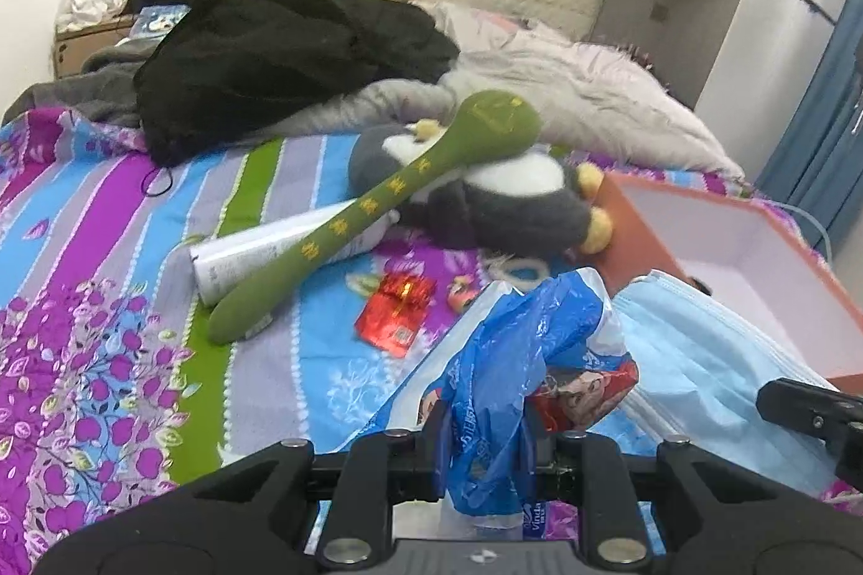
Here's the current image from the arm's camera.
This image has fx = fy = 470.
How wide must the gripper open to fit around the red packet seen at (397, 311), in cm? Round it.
6 cm
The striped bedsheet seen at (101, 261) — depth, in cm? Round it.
38 cm
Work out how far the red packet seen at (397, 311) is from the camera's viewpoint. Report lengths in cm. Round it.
44 cm
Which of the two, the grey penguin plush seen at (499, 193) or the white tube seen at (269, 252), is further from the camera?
The grey penguin plush
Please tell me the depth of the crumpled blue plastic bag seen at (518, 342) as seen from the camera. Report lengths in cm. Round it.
17 cm
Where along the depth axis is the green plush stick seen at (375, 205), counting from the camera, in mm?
442 mm
